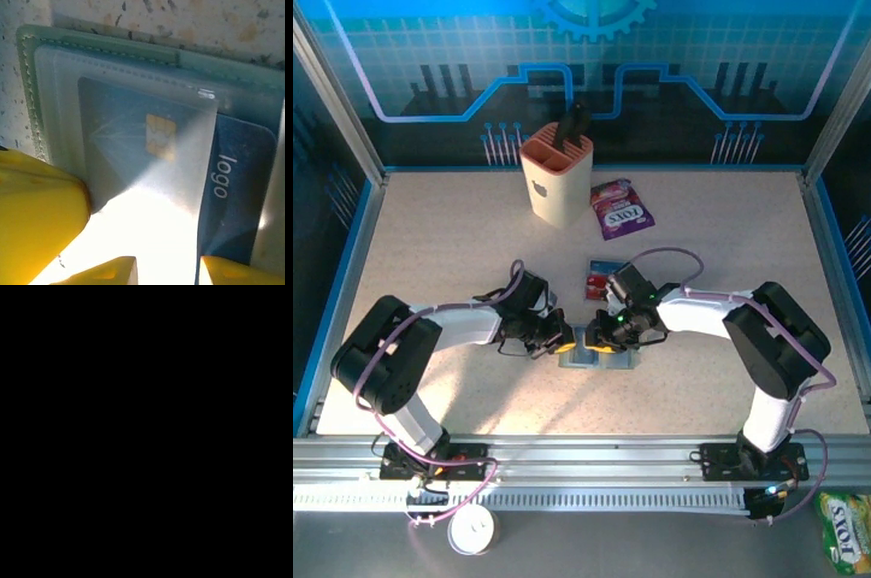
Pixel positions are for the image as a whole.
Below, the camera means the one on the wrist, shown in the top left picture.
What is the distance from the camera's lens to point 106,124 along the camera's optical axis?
0.097m

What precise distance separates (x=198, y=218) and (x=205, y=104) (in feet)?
0.100

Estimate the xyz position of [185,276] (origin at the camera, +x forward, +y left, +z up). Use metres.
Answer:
(0.099, -0.013, -0.039)

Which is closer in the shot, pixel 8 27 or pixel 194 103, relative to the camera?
pixel 194 103

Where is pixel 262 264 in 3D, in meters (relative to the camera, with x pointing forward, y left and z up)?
(0.079, -0.028, -0.029)

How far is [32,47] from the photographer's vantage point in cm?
11.5

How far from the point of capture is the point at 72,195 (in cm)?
10.5

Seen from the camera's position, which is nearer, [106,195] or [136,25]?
[136,25]

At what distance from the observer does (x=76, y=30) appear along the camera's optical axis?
10.1cm

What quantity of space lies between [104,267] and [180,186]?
1.07 inches

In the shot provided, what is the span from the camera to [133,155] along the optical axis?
0.309 ft

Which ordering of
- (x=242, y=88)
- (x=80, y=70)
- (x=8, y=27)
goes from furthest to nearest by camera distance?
(x=8, y=27) → (x=80, y=70) → (x=242, y=88)

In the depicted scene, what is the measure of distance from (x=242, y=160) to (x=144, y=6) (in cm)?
4.3

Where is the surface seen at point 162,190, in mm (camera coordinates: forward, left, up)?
(92, -5, -13)

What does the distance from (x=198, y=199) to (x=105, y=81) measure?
0.039 metres

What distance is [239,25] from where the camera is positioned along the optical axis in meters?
0.069

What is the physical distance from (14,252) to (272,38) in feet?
0.264

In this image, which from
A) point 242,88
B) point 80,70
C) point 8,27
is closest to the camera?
point 242,88

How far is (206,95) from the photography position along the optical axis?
7.3 cm

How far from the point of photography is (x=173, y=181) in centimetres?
8.8

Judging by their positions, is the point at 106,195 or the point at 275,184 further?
the point at 106,195

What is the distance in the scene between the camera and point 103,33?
0.094 m
